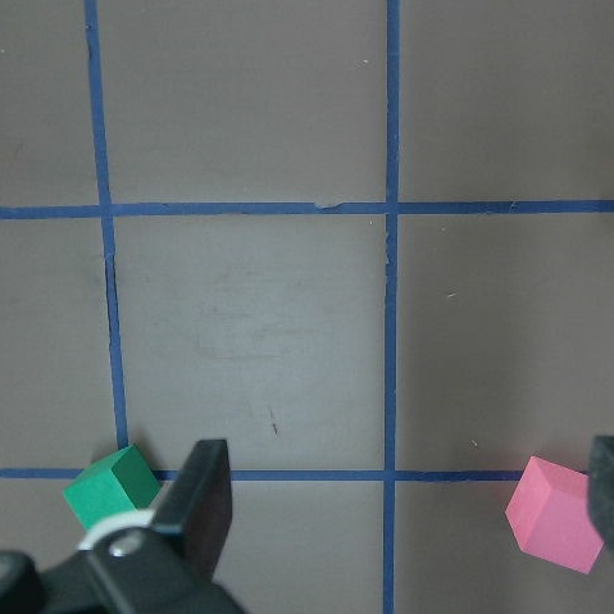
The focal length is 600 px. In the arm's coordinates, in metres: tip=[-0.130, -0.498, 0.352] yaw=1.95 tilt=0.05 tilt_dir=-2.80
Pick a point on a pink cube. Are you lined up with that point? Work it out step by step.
Pink cube: at (547, 514)
Spot straight below the gripper: (388, 285)
Gap right in the picture ≈ 0.122 m
Gap up in the picture ≈ -0.175 m
Picture right, in the arm's axes = (cos(yaw), sin(yaw)) = (cos(1.95), sin(1.95)) = (-0.370, 0.929)
Picture up, in the arm's axes = (-sin(yaw), cos(yaw)) = (-0.929, -0.370)
Move = gap right × picture right + gap up × picture up = 0.122 × (-0.370, 0.929) + (-0.175) × (-0.929, -0.370) = (0.117, 0.178) m
New position = tip + move = (-0.130, -0.498) + (0.117, 0.178) = (-0.013, -0.320) m
Distance to move = √(0.117² + 0.178²) = 0.213 m
Lined up (within 0.02 m)? 0.213 ≥ 0.02, so no
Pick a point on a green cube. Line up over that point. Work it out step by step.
Green cube: at (117, 485)
Spot straight below the gripper: (388, 285)
Gap right in the picture ≈ -0.220 m
Gap up in the picture ≈ -0.152 m
Picture right, in the arm's axes = (cos(yaw), sin(yaw)) = (cos(1.95), sin(1.95)) = (-0.370, 0.929)
Picture up, in the arm's axes = (-sin(yaw), cos(yaw)) = (-0.929, -0.370)
Move = gap right × picture right + gap up × picture up = -0.220 × (-0.370, 0.929) + (-0.152) × (-0.929, -0.370) = (0.223, -0.148) m
New position = tip + move = (-0.130, -0.498) + (0.223, -0.148) = (0.093, -0.646) m
Distance to move = √(0.223² + (-0.148)²) = 0.268 m
Lined up to begin with (within 0.02 m)? 0.268 ≥ 0.02, so no
